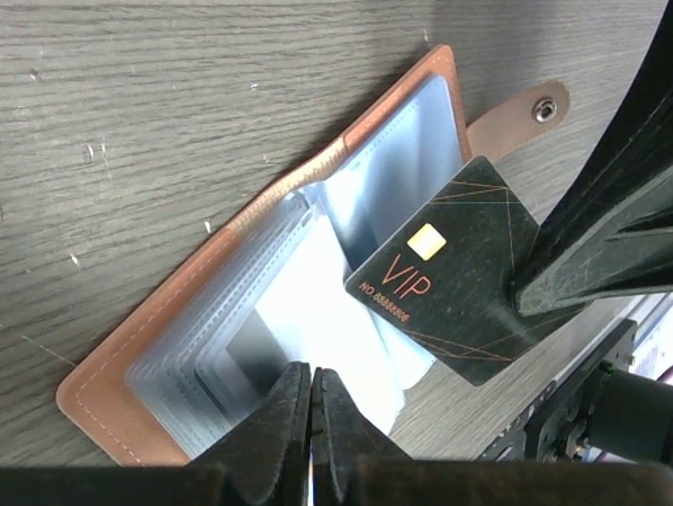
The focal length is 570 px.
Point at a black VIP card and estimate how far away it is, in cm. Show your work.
Location: (435, 278)
Opposite edges: (415, 340), (536, 224)
Size in the image = √((536 − 415)² + (340 − 224)²) = 168 px
Real size ≈ 5.3 cm
Distance = focal length × real size ÷ size in the image = 570 × 5.3 ÷ 168 = 18.0 cm
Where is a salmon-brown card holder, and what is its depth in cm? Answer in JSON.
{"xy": [100, 403], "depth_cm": 12.6}
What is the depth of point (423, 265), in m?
0.173
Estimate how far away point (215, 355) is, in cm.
12.7
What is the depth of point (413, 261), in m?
0.171
